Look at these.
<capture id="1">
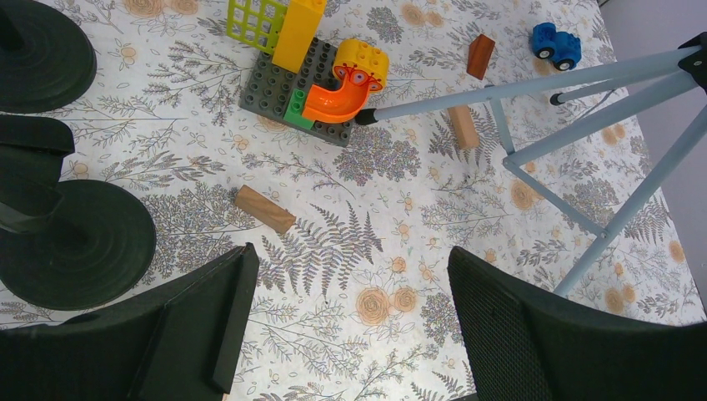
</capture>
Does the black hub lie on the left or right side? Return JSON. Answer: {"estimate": "left"}
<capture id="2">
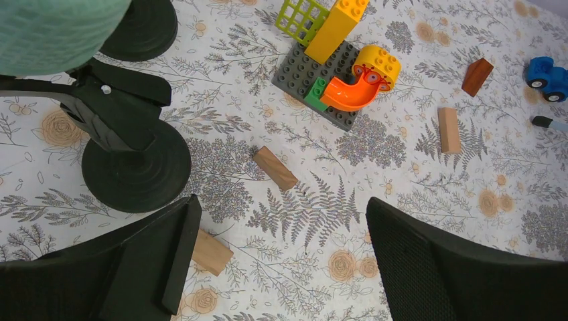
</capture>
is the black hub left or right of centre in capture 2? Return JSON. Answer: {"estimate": "left"}
